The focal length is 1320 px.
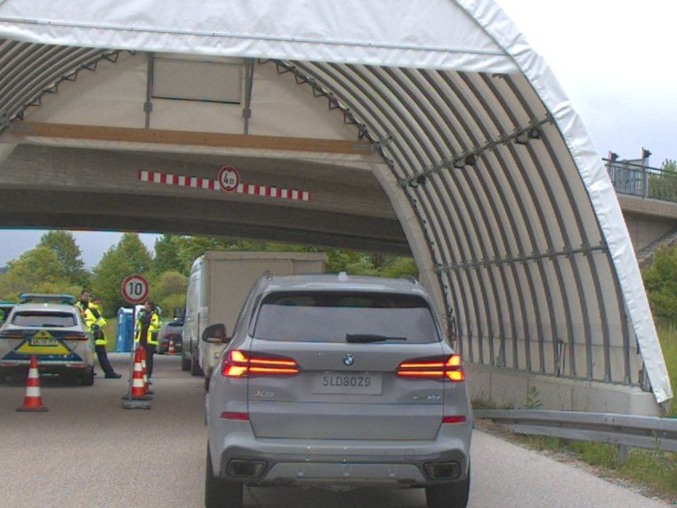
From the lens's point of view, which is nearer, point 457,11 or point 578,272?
point 457,11

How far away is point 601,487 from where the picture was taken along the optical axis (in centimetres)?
1154

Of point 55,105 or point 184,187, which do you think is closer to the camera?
point 55,105

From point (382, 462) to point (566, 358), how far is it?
12.1 m

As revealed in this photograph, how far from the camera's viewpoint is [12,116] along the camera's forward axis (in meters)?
24.6

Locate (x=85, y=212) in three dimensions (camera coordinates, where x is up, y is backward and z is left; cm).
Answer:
(126, -4294, 808)

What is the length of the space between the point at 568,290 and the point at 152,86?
390 inches

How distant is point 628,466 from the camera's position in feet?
42.7

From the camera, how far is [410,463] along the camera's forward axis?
9.06 meters

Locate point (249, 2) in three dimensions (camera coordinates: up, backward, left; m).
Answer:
(2.90, -16.20, 1.07)

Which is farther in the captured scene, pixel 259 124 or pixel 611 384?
pixel 259 124

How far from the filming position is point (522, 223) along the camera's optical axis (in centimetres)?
2098

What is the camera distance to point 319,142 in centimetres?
2632

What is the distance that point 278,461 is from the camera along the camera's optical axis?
356 inches

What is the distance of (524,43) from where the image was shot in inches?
658

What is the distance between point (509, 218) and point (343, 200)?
20.9 meters

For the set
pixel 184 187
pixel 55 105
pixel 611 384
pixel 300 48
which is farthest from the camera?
pixel 184 187

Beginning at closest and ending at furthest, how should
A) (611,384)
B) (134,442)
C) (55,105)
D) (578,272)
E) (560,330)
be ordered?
(134,442), (611,384), (578,272), (560,330), (55,105)

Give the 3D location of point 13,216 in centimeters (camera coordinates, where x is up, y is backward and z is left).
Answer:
(122, -4641, 1120)

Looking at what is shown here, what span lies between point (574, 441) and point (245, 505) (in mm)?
6767

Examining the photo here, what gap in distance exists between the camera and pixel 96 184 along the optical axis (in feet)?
122

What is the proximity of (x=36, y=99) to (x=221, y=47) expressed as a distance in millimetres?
10136

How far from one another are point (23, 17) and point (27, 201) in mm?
26270
